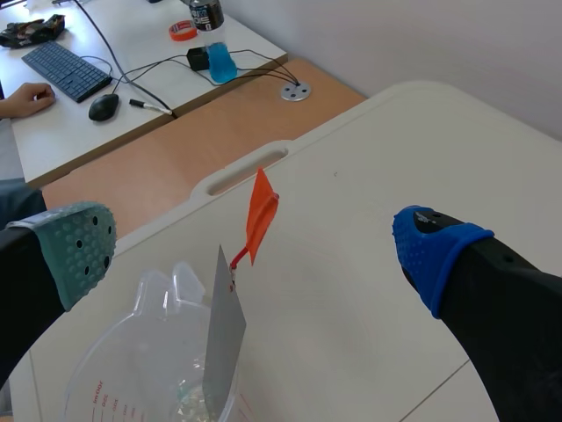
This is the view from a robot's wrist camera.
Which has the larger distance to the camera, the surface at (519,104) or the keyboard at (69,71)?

the keyboard at (69,71)

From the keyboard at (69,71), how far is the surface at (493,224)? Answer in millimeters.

1132 mm

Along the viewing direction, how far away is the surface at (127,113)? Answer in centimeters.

83.9 cm

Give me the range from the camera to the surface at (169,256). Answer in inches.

12.8 in

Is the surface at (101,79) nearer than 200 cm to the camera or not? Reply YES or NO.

YES

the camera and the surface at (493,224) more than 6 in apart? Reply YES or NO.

YES

